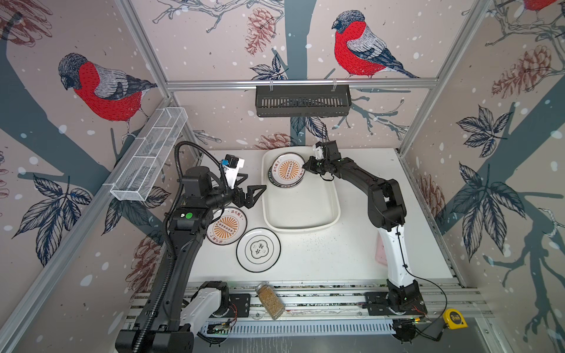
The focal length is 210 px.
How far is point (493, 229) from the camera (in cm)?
69.7
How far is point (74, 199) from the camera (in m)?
0.574
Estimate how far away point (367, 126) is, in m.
1.155
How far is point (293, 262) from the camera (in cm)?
84.6
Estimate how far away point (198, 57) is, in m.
0.899
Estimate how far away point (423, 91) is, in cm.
98.9
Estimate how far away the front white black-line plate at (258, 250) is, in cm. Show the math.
Edge pixels: (242, 234), (274, 265)
True span ≈ 18.2 cm
Span in the image = √((274 - 242)² + (265 - 234)²) = 45 px
Depth = focal length × true span / span in the image = 210 × 18.2 / 45 = 84.9 cm
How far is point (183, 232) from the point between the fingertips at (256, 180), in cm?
27.9
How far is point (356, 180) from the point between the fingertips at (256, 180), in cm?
33.2
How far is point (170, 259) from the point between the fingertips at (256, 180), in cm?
33.2
